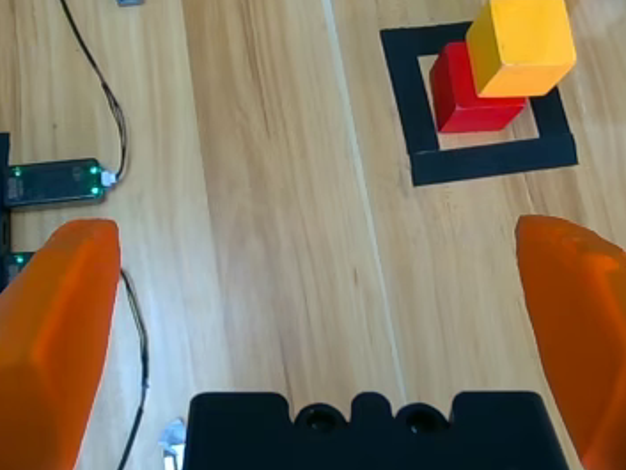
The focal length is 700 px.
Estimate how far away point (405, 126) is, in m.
0.416
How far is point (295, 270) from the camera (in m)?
0.391
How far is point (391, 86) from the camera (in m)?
0.422
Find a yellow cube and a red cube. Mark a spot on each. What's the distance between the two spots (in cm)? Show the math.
Yellow cube: pixel (524, 50), depth: about 34.2 cm
Red cube: pixel (460, 109), depth: about 38.3 cm
Difference in the image plane: about 3.2 cm
Depth difference = 38.3 - 34.2 = 4.1 cm
Total distance = sqrt(difference in the image plane^2 + depth difference^2) = sqrt(3.2^2 + 4.1^2) = 5.2 cm
